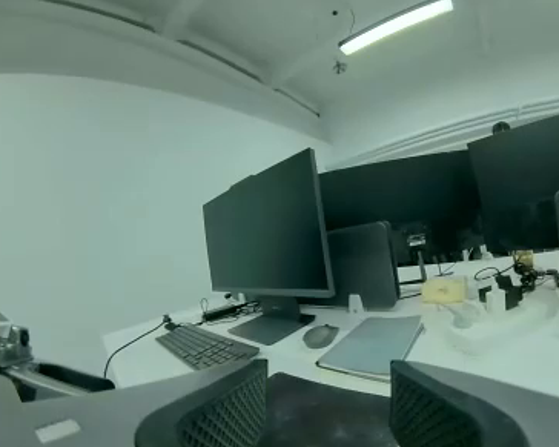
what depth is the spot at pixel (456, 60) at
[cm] Looks like 230.7 centimeters.
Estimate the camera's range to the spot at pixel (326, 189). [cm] The depth is 80.0 centimeters.
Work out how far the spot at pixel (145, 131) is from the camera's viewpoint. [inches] The camera is 75.7 inches from the spot at pixel (145, 131).
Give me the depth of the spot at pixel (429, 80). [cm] I'd estimate 264.1 centimeters.
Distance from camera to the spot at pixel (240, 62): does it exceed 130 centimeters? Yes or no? yes
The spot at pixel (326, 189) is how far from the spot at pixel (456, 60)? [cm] Roughly 345.3 centimeters in a straight line.
